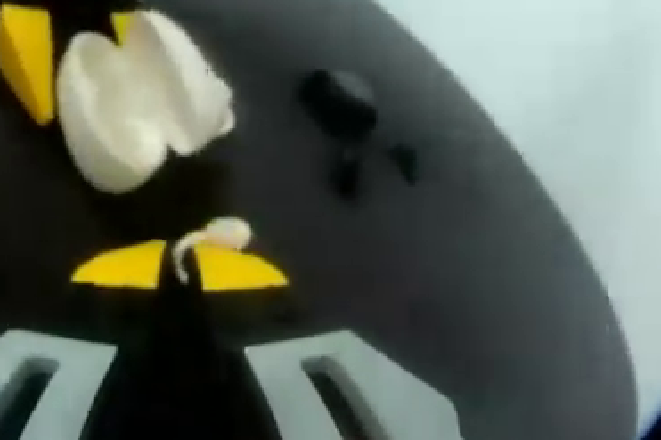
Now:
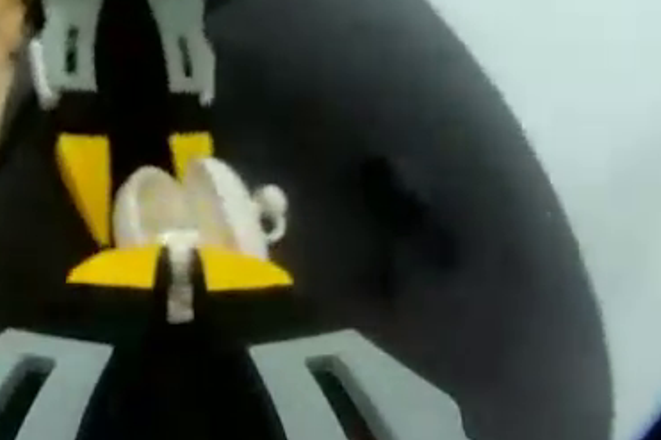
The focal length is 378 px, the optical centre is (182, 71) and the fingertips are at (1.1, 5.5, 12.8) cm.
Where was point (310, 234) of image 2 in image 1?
[260, 137]
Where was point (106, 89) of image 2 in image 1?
out of view
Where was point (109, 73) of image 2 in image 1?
out of view
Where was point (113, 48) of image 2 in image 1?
out of view
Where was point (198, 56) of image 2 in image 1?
out of view
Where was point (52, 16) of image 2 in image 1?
out of view
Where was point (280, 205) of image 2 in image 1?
[227, 95]
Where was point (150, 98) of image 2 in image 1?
out of view
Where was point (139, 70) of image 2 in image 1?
out of view
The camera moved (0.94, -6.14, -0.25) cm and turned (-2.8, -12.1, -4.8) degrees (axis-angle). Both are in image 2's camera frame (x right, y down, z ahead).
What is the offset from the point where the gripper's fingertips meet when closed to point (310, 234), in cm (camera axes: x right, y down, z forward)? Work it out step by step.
In image 1: (260, 137)
Lens distortion: too large to triangulate
Estimated depth ≈ 19.1 cm
Right of the camera ≈ 7.3 cm
Down from the camera ≈ 9.2 cm
Offset = (right, down, depth) - fingertips = (7.3, 9.2, 19.1) - (1.1, 5.5, 12.8) = (6.2, 3.7, 6.3) cm
Is that point where the fingertips would close? no
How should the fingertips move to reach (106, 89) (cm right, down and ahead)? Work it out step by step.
In image 1: out of view, so can't triangulate
Estimated depth ≈ 16.9 cm
Right of the camera = (x - centre x) * depth / focal length = (106 - 182) * 16.9 / 378 = -3.4 cm
Down from the camera = (y - centre y) * depth / focal length = (89 - 71) * 16.9 / 378 = 0.8 cm
Offset = (right, down, depth) - fingertips = (-3.4, 0.8, 16.9) - (1.1, 5.5, 12.8) = (-4.5, -4.7, 4.1) cm
Is that point where the fingertips would close? no
